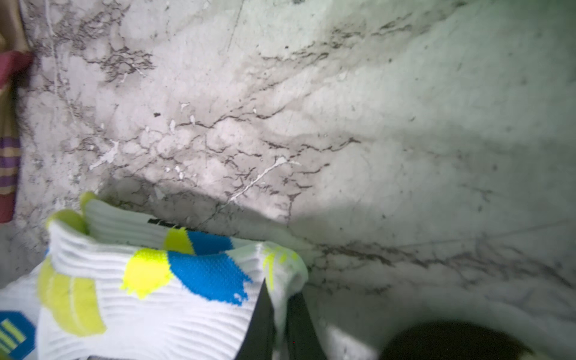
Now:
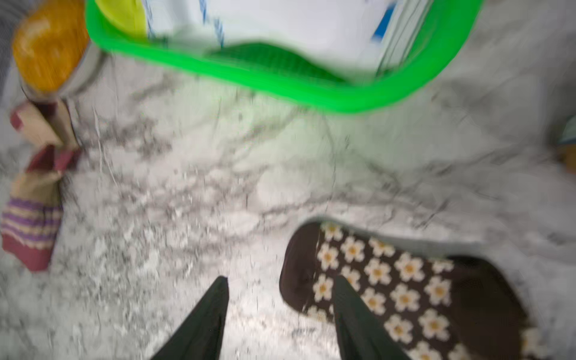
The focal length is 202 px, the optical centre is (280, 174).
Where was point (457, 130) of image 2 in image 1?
out of view
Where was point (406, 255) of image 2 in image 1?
out of view
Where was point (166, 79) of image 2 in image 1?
out of view
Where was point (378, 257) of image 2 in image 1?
out of view
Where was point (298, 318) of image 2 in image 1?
out of view
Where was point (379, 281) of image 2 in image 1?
out of view
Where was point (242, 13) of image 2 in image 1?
out of view
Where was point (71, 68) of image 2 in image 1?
out of view
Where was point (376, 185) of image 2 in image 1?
out of view
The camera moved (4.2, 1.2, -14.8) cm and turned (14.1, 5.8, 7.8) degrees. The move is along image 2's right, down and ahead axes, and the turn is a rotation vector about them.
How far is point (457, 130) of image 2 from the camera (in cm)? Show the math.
Same point in image 1: out of view, so can't triangulate
Depth by eye ≈ 19.5 cm
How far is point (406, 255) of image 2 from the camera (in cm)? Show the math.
Same point in image 1: out of view, so can't triangulate
Depth by eye ≈ 19.1 cm
